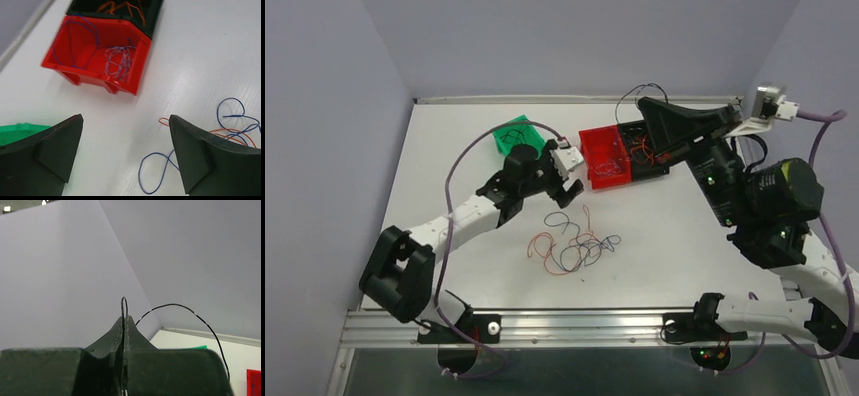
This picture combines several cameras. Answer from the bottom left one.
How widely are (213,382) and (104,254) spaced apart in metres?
0.875

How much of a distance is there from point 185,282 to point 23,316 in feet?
2.371

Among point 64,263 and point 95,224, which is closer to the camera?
point 64,263

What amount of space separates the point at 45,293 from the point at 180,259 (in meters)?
0.605

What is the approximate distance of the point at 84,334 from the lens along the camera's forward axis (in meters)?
0.792

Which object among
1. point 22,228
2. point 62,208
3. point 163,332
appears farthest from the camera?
point 163,332

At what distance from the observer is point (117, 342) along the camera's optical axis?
0.088 m

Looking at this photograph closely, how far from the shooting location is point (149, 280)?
93.7cm

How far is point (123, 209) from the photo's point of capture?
75.9cm

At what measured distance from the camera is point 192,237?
0.628 m

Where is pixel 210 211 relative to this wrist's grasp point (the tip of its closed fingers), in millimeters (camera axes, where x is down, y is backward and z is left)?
(-313, -385, -270)

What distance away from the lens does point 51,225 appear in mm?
687

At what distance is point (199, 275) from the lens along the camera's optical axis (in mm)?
712

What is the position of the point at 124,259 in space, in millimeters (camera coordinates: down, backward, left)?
(-230, -936, 41)

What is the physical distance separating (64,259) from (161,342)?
0.710m

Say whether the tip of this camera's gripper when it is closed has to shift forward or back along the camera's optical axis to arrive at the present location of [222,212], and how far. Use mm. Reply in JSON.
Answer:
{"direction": "forward", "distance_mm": 365}

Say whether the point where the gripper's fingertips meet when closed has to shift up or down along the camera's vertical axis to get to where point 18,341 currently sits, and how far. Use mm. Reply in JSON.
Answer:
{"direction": "down", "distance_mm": 147}

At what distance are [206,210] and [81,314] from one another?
66.5 centimetres

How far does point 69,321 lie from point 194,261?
0.621 metres

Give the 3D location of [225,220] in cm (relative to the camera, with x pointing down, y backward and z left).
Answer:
(-25.6, -52.3, -30.9)

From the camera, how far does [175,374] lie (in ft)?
0.100

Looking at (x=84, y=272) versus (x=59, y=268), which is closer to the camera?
(x=59, y=268)

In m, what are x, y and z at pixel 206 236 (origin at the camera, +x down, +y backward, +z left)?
(-0.232, -0.588, -0.279)

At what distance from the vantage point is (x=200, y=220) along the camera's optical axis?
22.46 inches

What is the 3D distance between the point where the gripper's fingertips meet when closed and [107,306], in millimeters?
735

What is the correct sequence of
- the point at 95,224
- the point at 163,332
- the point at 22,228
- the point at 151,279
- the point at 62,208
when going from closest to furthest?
1. the point at 22,228
2. the point at 62,208
3. the point at 95,224
4. the point at 151,279
5. the point at 163,332

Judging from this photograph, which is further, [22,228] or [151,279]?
[151,279]
